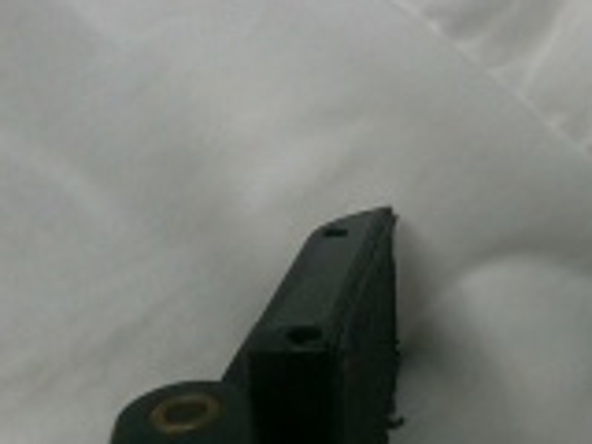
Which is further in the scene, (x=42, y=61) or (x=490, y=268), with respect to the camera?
(x=42, y=61)

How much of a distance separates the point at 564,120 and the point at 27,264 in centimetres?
9.9

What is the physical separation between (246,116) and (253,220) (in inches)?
0.90

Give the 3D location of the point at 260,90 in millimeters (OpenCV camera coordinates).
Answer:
(-6, -25, 159)

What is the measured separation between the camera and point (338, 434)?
0.076 meters

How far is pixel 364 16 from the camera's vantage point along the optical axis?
0.160 meters

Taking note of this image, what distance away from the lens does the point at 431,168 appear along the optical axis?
0.447 ft

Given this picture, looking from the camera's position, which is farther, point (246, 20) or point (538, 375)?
point (246, 20)

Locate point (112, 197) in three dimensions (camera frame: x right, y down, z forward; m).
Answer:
(-0.032, -0.004, 0.160)

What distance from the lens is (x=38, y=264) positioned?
0.156 meters

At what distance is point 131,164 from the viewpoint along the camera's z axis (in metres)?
0.161

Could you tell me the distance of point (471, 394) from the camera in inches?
4.48

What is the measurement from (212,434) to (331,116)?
0.292 ft

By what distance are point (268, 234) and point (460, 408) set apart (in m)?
0.048

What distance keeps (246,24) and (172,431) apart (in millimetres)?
113

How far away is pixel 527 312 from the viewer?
11.8cm

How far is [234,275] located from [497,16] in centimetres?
6.8

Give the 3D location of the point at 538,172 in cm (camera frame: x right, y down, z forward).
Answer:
(4.0, -0.8, 12.8)

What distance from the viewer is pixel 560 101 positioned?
13.4cm

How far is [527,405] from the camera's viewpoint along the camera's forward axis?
0.356 ft
